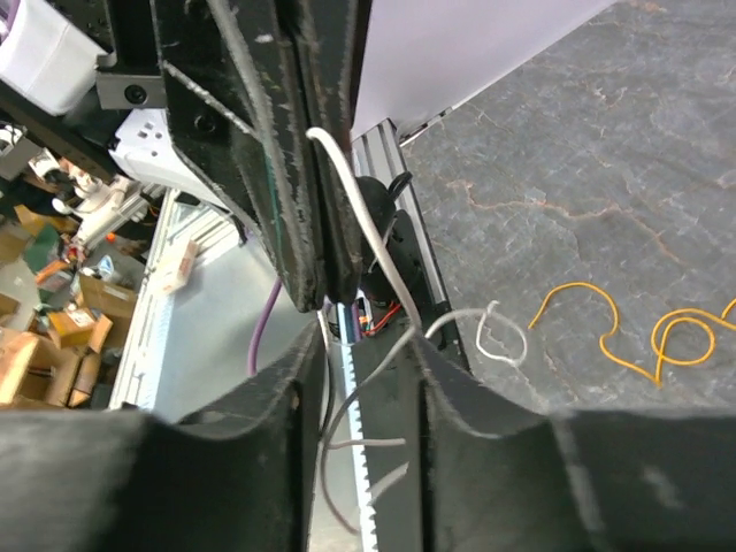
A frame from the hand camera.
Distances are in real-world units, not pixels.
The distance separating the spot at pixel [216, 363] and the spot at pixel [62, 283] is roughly 280 centimetres.
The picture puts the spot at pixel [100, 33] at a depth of 24 centimetres.
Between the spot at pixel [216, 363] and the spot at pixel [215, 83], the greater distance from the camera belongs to the spot at pixel [216, 363].
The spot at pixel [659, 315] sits 33 centimetres from the camera.
